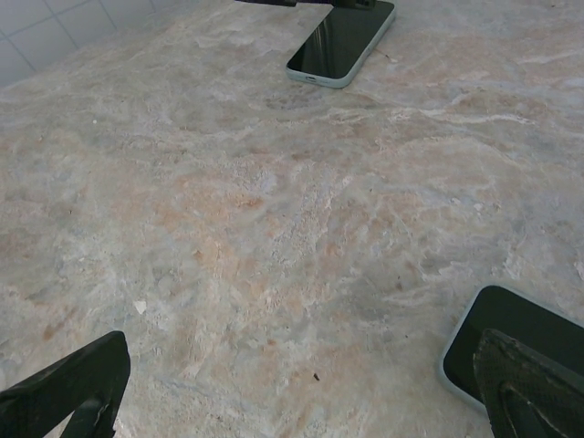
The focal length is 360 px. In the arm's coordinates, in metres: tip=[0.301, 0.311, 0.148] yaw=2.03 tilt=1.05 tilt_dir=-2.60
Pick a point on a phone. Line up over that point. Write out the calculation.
Phone: pixel (333, 54)
Spot straight below the gripper: (339, 408)
Error right in the image: about 0.018 m
Error up in the image: about 0.331 m
Image right, in the arm's axes = (cos(yaw), sin(yaw)) = (cos(2.03), sin(2.03)) = (-0.443, 0.896)
Image up, in the arm's axes = (-sin(yaw), cos(yaw)) = (-0.896, -0.443)
Move = error right * image right + error up * image up = 0.018 * (-0.443, 0.896) + 0.331 * (-0.896, -0.443) = (-0.305, -0.131) m
Goal = tip + move = (0.301, 0.311) + (-0.305, -0.131) = (-0.004, 0.180) m
Length of the move = sqrt((-0.305)^2 + (-0.131)^2) = 0.332 m
Lined up before the move (within 0.02 m)? 0.332 >= 0.02, so no
